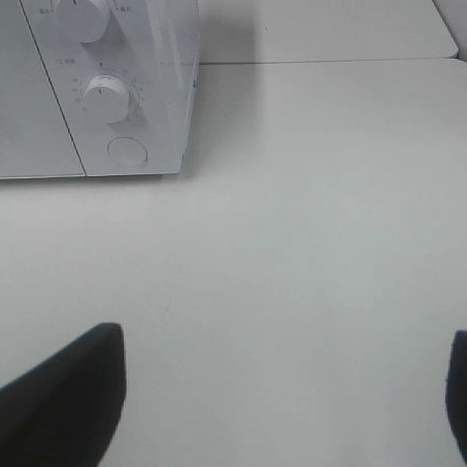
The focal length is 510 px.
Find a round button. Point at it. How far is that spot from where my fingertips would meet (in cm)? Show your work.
Where the fingertips would meet: pixel (292, 362), depth ~ 12.0 cm
Round button: pixel (128, 152), depth ~ 49.1 cm
Ahead = object depth - fingertip depth = 49.1 - 12.0 = 37.1 cm
Right of the fingertips ~ -15.5 cm
Down from the fingertips ~ -10.4 cm
Straight-line distance = sqrt(ahead**2 + right**2 + down**2) = sqrt(37.1**2 + (-15.5)**2 + (-10.4)**2) = 41.5 cm
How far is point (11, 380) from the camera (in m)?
0.374
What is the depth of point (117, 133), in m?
0.475
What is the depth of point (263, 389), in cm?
36.8
